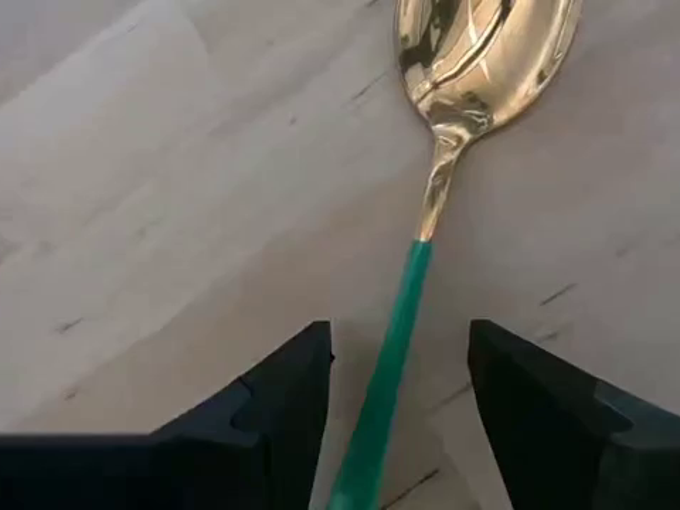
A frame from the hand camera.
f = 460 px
Depth estimate for the teal handle at (x=398, y=319), please. Report lengths in mm.
Answer:
108
From the spot at pixel (x=284, y=201), how far is the gold spoon at (x=475, y=71), in mm?
Answer:
57
Can you see whether the spot at pixel (x=189, y=38) or the gold spoon at (x=475, y=71) is farther from the camera?
Answer:
spot at pixel (x=189, y=38)
